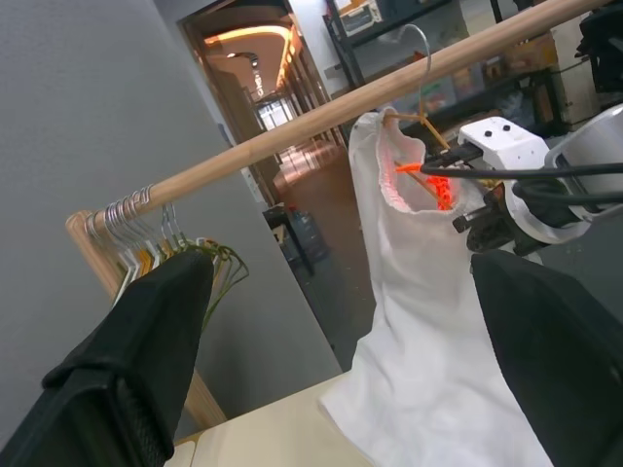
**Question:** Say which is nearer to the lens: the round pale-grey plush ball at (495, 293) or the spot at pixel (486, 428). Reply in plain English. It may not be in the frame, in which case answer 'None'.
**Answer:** None

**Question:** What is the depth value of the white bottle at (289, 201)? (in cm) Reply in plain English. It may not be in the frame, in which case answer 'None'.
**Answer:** None

